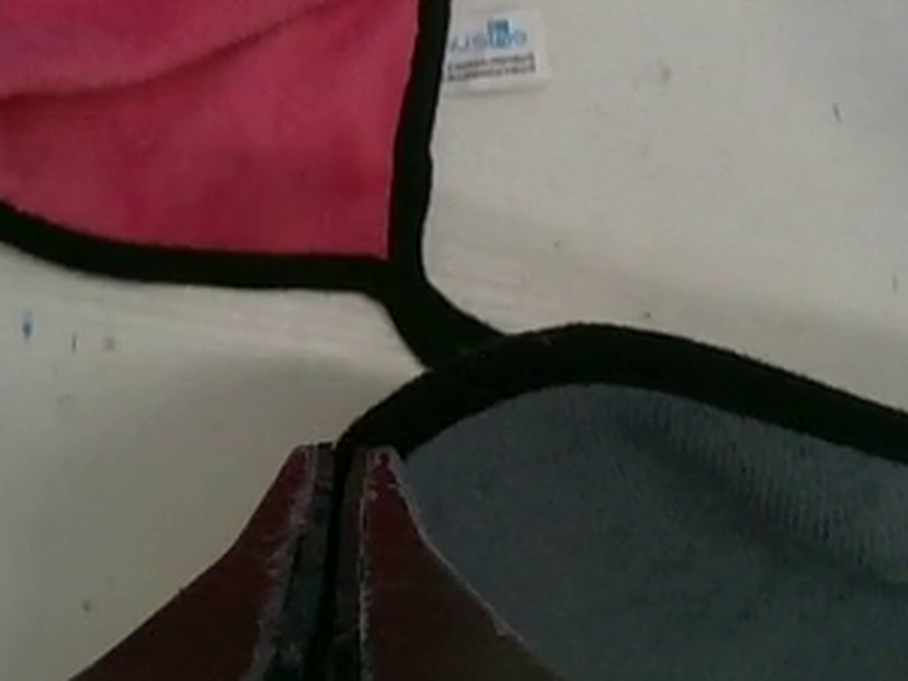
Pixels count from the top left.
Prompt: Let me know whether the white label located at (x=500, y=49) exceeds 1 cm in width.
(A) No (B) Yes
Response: (B) Yes

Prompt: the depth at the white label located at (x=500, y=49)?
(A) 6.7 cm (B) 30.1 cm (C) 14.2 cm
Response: (B) 30.1 cm

